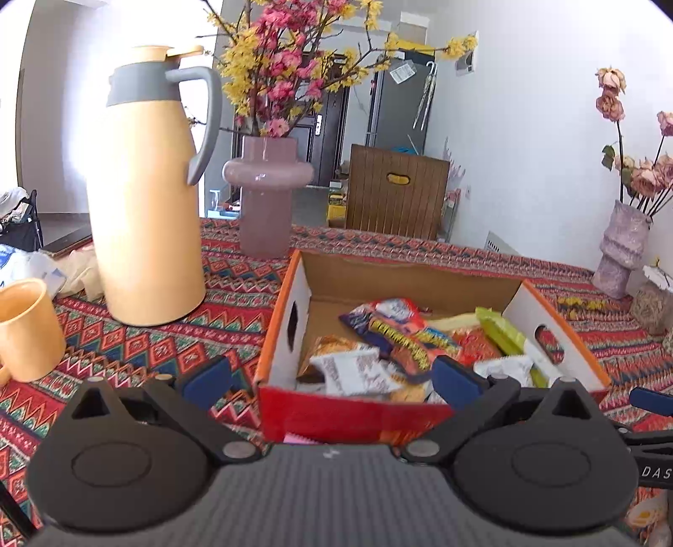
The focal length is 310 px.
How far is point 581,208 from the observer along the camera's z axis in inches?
33.26

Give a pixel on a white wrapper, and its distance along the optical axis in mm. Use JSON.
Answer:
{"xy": [351, 370], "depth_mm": 251}

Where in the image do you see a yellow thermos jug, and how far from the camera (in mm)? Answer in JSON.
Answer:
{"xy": [142, 202], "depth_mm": 266}

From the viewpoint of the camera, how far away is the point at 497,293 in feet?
1.331

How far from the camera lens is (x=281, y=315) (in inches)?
10.37

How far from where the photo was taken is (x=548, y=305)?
33.2 cm

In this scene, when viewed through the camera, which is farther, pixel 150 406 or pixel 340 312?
pixel 340 312

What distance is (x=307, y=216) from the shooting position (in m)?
3.296

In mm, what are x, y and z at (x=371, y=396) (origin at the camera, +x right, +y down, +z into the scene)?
(30, 88, 227)

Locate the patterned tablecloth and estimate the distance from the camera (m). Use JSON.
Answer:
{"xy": [236, 294], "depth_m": 0.410}

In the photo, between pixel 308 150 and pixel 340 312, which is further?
pixel 308 150

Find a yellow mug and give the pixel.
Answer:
[25,328]

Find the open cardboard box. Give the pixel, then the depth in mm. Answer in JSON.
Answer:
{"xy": [370, 290], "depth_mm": 409}

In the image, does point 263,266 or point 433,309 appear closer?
point 433,309

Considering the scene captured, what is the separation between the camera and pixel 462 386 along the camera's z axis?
4.20 inches

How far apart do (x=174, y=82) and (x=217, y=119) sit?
0.070 m

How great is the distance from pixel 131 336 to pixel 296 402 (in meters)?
0.233

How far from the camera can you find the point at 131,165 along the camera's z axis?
248 mm

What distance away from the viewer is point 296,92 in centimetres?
39.3

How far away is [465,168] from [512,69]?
799mm

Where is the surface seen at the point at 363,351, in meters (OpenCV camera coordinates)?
(0.028, 0.063, 0.276)

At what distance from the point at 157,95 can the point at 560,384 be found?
368 millimetres
